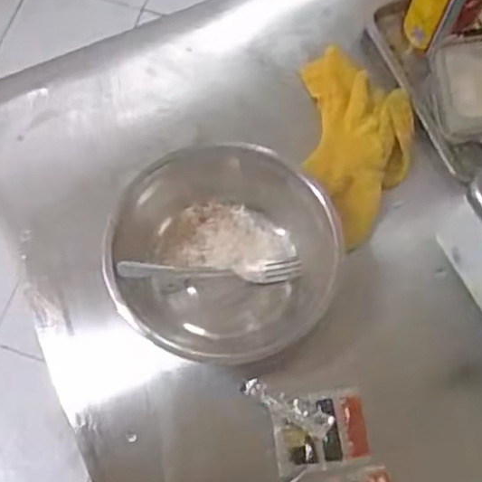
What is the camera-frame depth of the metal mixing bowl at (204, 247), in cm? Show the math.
Edges: (103, 257), (344, 257)
Real size parallel to the image plane ~ 22.8 cm
Size in pixels = 344 - 103 = 241 px
Focal length ~ 710 px
Depth = focal length * real size / size in pixels = 710 * 22.8 / 241 = 67.2 cm
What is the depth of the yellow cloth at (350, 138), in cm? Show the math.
Edges: (348, 55), (350, 251)
Real size parallel to the image plane ~ 20.4 cm
Size in pixels = sqrt((350 - 348)**2 + (251 - 55)**2) = 196 px
Depth = focal length * real size / size in pixels = 710 * 20.4 / 196 = 73.9 cm
